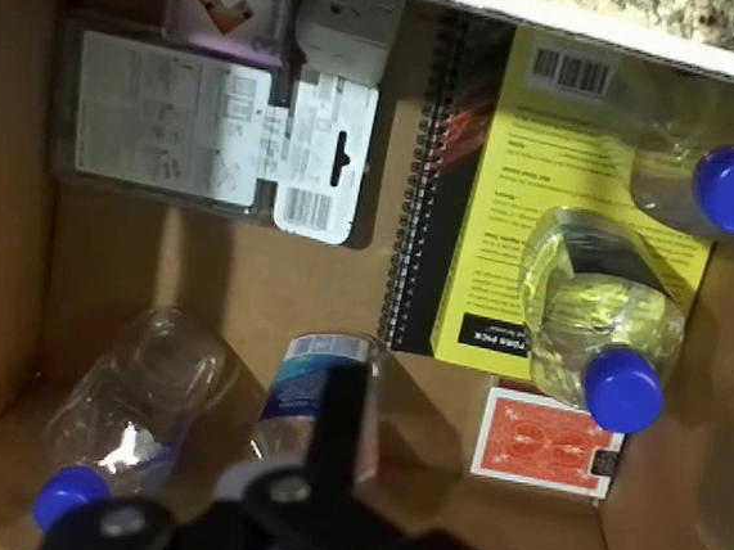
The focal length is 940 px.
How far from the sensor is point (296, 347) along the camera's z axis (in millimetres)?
580

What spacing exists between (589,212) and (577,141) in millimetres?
40

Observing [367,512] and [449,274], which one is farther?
[449,274]

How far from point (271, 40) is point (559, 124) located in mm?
155

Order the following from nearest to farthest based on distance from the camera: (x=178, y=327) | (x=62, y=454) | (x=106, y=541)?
(x=106, y=541) < (x=62, y=454) < (x=178, y=327)

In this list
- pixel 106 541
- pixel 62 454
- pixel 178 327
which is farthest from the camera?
pixel 178 327

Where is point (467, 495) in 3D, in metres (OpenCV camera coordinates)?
(0.064, 0.141, 0.595)

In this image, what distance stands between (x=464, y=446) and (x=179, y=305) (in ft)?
0.662

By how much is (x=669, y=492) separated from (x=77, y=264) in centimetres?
37.1

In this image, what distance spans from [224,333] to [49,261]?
0.363ft

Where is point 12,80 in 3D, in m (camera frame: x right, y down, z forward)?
(-0.171, -0.094, 0.483)

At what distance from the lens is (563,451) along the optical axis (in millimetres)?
593

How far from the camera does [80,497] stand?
1.441 feet

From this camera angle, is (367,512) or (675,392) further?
(675,392)

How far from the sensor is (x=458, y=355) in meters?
0.553

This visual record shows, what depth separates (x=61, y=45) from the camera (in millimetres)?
526

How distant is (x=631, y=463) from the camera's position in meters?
0.558

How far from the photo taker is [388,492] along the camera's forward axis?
0.581 m

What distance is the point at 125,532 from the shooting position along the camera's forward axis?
107 mm

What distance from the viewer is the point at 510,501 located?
23.26 inches

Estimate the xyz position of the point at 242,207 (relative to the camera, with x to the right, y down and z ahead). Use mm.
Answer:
(-70, -38, 550)

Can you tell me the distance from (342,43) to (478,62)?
0.085 meters

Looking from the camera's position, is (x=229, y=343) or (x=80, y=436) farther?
(x=229, y=343)
